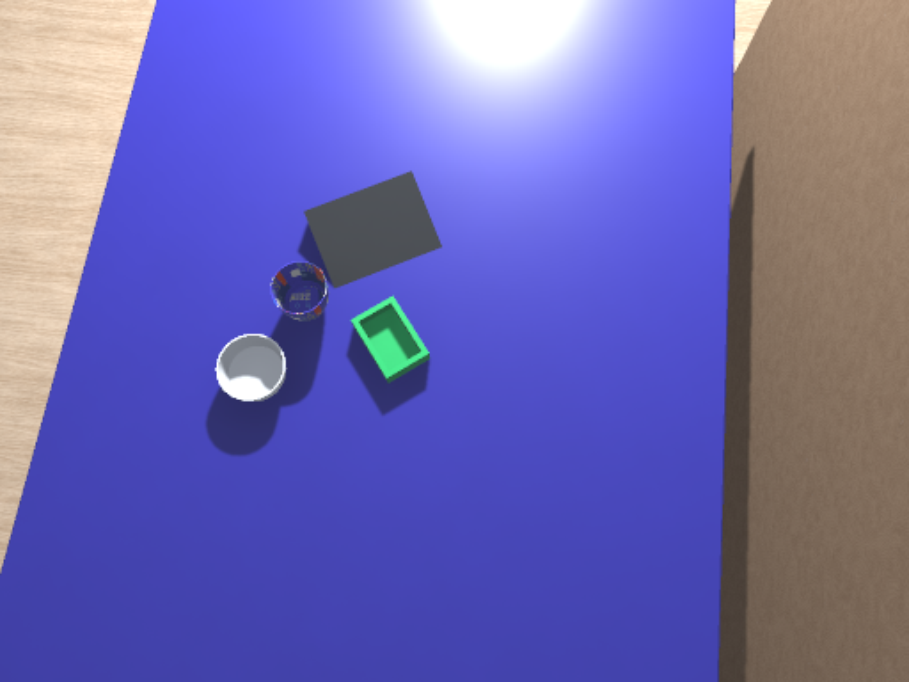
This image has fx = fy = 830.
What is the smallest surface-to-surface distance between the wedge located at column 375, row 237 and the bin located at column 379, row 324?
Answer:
41 mm
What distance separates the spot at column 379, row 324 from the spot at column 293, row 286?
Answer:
104 mm
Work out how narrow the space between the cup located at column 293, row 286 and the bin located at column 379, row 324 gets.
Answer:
31 mm
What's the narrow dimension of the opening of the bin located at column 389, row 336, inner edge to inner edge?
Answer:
41 mm
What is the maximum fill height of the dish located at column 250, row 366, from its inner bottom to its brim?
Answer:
24 mm
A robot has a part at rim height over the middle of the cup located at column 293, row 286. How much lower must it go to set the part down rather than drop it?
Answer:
48 mm
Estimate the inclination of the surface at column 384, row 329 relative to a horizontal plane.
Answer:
0 deg
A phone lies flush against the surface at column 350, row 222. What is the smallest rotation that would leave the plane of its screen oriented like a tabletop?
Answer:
16 deg
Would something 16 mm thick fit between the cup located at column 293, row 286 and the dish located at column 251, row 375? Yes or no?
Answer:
yes
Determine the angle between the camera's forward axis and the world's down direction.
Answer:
17 deg
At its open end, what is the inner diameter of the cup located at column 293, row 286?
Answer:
57 mm
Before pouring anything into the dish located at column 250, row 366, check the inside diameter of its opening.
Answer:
69 mm
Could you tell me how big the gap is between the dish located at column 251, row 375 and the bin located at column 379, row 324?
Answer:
80 mm
